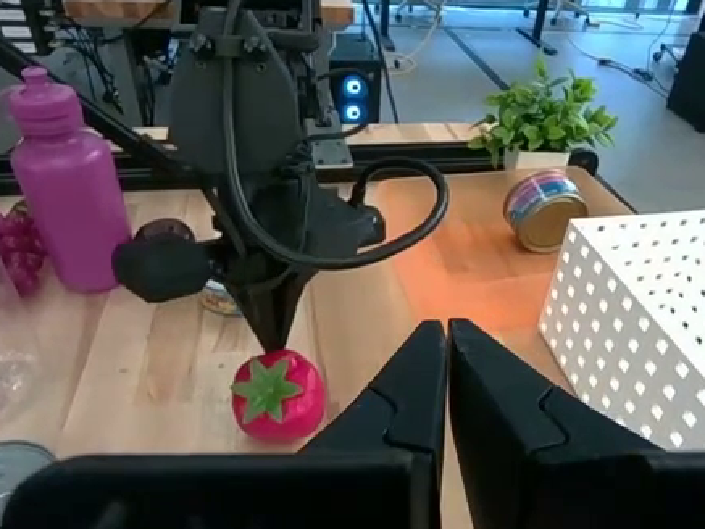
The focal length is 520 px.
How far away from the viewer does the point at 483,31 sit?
15.338 feet

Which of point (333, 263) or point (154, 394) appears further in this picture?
point (154, 394)

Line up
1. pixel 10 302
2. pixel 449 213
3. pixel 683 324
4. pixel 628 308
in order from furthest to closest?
pixel 449 213 → pixel 683 324 → pixel 10 302 → pixel 628 308

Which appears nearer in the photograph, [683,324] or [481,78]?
[683,324]

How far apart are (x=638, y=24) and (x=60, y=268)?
5.766 metres

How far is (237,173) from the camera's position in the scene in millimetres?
303

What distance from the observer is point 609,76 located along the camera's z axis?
12.545ft

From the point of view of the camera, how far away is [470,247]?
22.75 inches

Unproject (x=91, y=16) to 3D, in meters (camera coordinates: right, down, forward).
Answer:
(-0.710, -0.678, 1.494)

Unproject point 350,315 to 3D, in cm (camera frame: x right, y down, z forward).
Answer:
(0.0, 4.7, 49.3)

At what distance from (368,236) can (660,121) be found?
3.525 meters

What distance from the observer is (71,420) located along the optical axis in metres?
0.403

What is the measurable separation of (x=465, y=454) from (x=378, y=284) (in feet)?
1.450

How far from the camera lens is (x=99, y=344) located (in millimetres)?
463

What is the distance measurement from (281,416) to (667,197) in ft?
8.528

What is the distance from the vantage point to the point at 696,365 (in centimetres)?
28.0

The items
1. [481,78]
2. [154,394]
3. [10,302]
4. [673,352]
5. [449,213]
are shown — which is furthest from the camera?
[481,78]

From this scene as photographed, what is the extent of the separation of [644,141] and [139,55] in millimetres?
2676

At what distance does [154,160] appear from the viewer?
0.644 m

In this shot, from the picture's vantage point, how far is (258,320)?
14.74 inches

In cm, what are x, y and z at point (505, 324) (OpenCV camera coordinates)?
(14.4, 5.7, 48.1)

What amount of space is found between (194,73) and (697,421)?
0.334m

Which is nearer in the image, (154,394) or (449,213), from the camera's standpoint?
(154,394)
